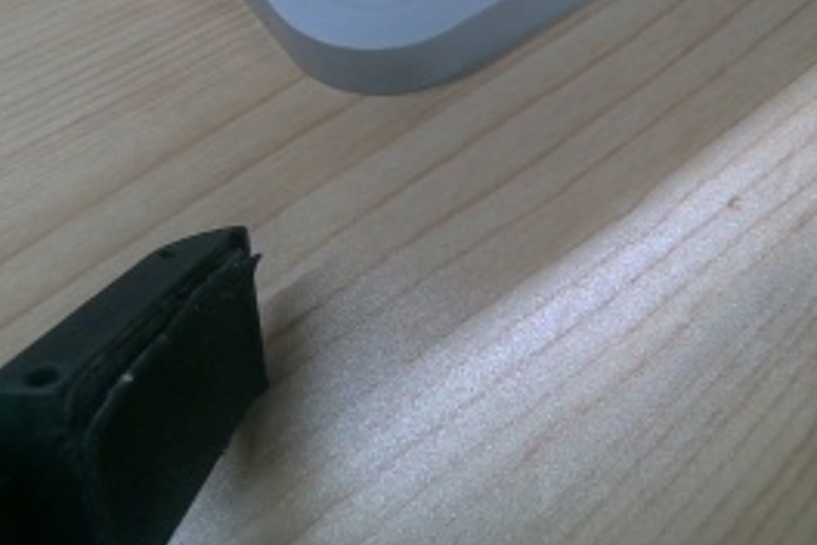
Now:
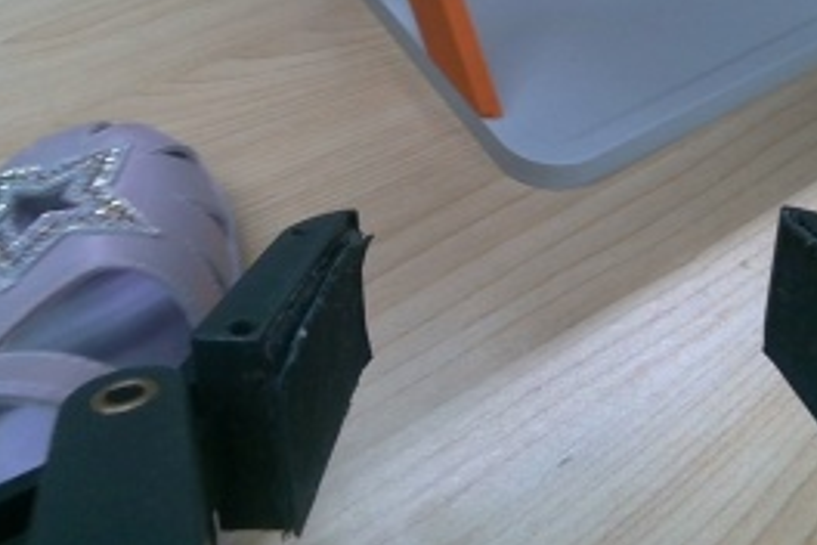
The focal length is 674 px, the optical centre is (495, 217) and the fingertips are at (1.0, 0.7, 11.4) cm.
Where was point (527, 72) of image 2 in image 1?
out of view
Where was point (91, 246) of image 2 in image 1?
out of view
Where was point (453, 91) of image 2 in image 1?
out of view
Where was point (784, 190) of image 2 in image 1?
[795, 62]
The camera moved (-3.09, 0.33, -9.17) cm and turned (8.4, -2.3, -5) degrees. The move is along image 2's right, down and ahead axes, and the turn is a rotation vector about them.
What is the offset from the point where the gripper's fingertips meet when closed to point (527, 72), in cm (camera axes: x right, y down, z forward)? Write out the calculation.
In image 1: out of view, so can't triangulate
Depth: about 23.3 cm
Right of the camera = (x - centre x) * depth / focal length = (527 - 495) * 23.3 / 674 = 1.1 cm
Down from the camera = (y - centre y) * depth / focal length = (72 - 217) * 23.3 / 674 = -5.0 cm
Offset = (right, down, depth) - fingertips = (1.1, -5.0, 23.3) - (1.0, 0.7, 11.4) = (0.1, -5.7, 11.9) cm
Is that point where the fingertips would close? no
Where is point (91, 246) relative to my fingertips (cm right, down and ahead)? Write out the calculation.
In image 1: out of view, so can't triangulate
Depth: about 14.4 cm
Right of the camera = (x - centre x) * depth / focal length = (91 - 495) * 14.4 / 674 = -8.6 cm
Down from the camera = (y - centre y) * depth / focal length = (246 - 217) * 14.4 / 674 = 0.6 cm
Offset = (right, down, depth) - fingertips = (-8.6, 0.6, 14.4) - (1.0, 0.7, 11.4) = (-9.6, -0.1, 3.0) cm
Is that point where the fingertips would close? no
